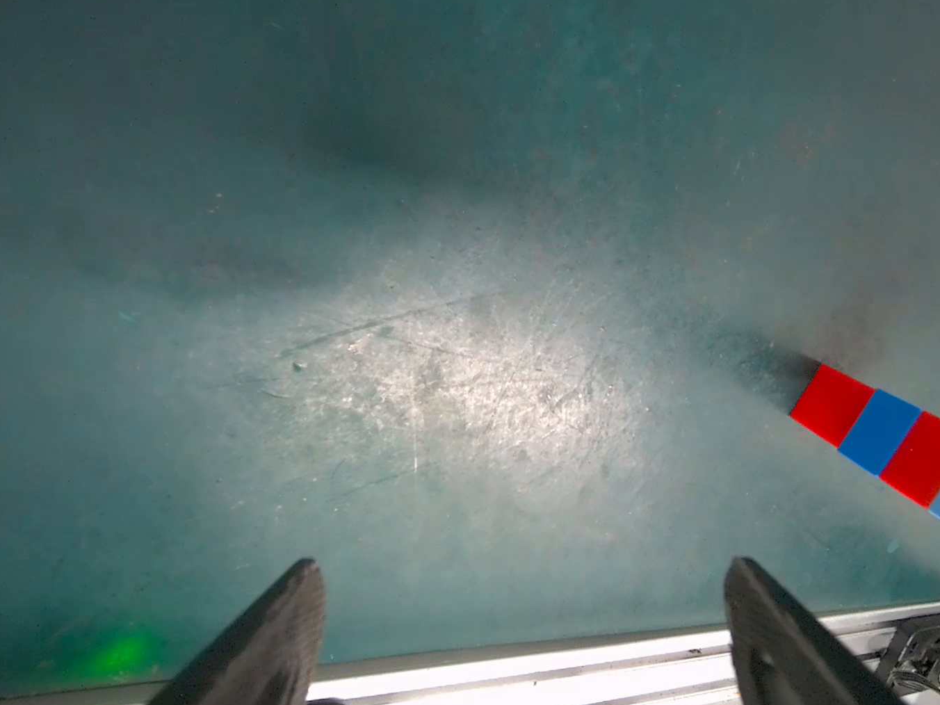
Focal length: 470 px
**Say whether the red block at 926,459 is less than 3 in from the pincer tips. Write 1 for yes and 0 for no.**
0

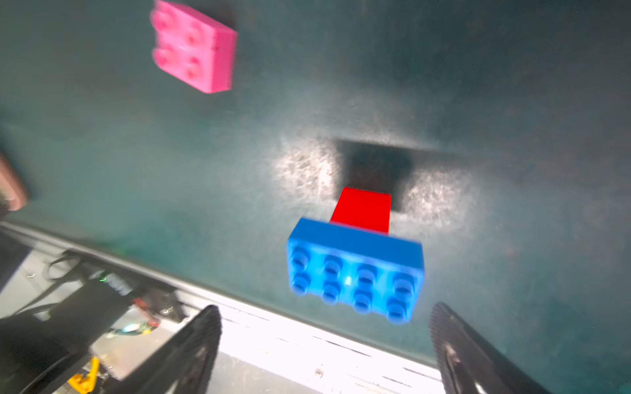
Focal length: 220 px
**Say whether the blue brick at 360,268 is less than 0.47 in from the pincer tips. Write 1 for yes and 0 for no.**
0

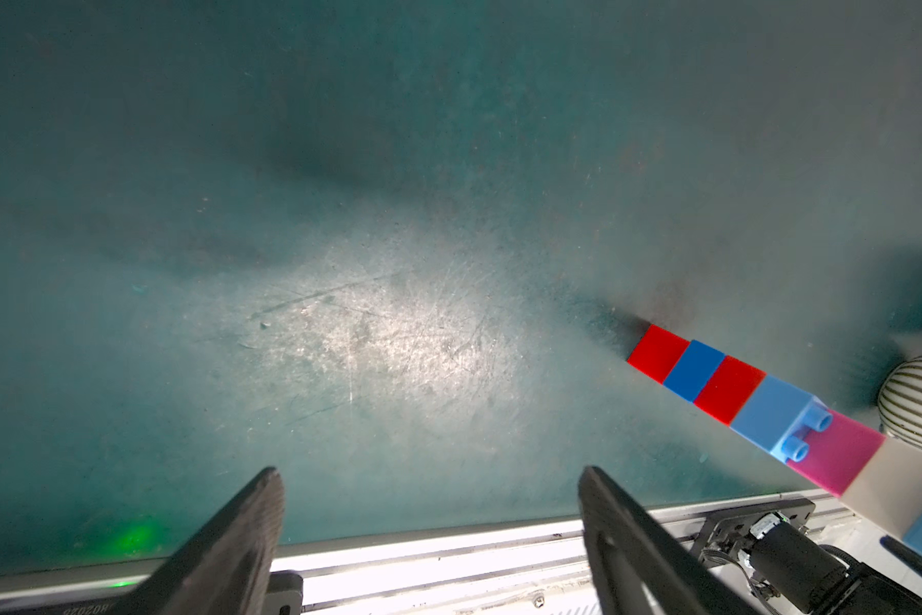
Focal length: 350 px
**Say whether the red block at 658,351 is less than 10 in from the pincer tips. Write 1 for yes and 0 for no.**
1

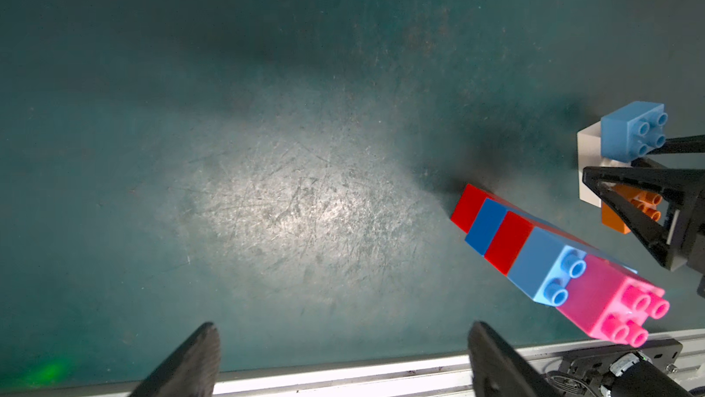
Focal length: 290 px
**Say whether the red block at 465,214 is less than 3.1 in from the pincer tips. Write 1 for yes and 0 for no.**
0

